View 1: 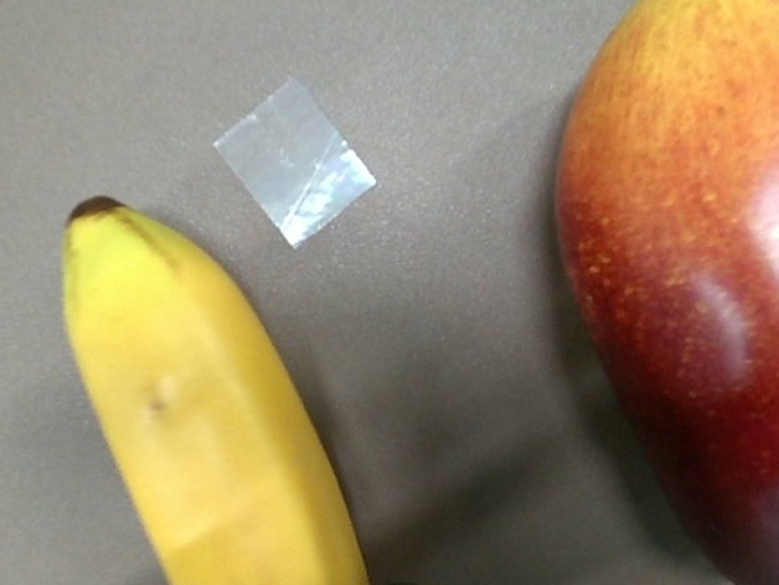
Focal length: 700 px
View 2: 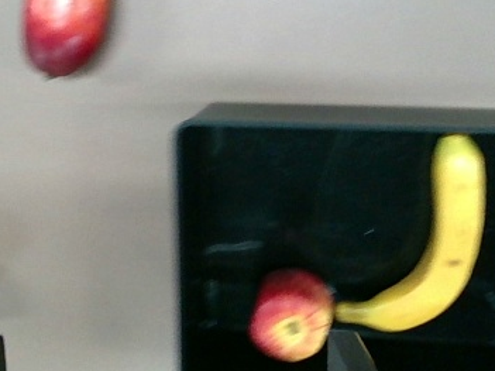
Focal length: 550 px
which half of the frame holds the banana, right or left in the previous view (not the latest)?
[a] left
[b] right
[a] left
